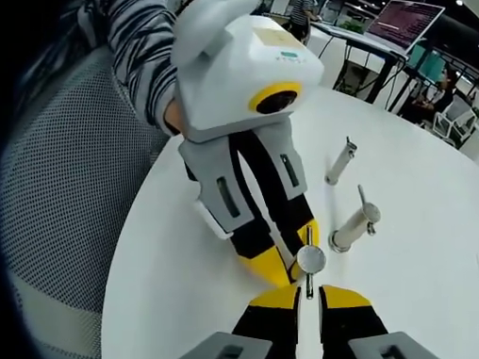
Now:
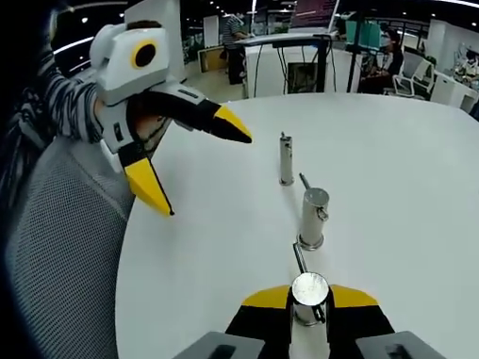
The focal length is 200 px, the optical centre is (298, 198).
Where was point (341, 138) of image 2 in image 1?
[384, 159]
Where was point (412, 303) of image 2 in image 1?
[398, 325]
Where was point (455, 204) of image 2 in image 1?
[454, 257]
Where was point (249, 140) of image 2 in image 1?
moved
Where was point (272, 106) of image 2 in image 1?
[330, 99]
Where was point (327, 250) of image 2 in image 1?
[350, 258]
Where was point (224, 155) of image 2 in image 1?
hidden
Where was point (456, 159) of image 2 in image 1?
[468, 218]
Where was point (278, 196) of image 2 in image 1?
[321, 191]
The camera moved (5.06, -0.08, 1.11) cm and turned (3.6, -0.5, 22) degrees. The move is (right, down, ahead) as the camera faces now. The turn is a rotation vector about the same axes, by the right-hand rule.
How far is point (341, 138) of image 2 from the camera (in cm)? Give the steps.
In image 1: (384, 159)
Lens distortion: too large to triangulate
Depth by eye ≈ 33.3 cm
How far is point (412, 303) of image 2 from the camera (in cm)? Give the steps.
In image 1: (398, 325)
Lens distortion: too large to triangulate
Depth by eye ≈ 14.7 cm
